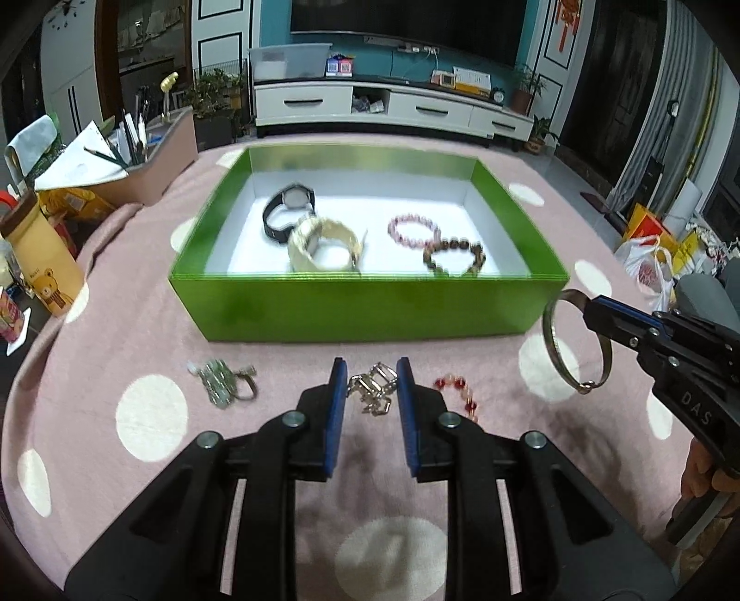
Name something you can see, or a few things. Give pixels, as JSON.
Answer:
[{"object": "silver chain", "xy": [373, 389]}]

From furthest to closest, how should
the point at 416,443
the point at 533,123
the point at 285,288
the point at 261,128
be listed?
1. the point at 533,123
2. the point at 261,128
3. the point at 285,288
4. the point at 416,443

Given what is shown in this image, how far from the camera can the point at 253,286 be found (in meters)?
0.15

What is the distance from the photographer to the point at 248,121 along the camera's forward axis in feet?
4.98

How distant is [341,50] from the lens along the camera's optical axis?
1399 mm

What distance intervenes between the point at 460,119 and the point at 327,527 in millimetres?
2151

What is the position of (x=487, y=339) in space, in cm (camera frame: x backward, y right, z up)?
(-22.4, 10.0, -3.9)

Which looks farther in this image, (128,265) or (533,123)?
(533,123)

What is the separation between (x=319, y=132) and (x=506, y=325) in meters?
1.84

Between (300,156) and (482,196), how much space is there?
21.4 centimetres

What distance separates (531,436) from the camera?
0.06m

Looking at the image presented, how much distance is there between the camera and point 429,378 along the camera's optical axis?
0.20 m

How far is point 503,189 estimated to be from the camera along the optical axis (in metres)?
0.26

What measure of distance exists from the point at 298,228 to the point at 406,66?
2083mm

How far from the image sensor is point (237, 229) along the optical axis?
0.870ft

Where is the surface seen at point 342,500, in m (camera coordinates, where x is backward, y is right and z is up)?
(-0.138, -0.016, -0.125)

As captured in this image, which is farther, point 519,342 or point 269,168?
point 269,168

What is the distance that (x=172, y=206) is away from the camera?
0.31 m
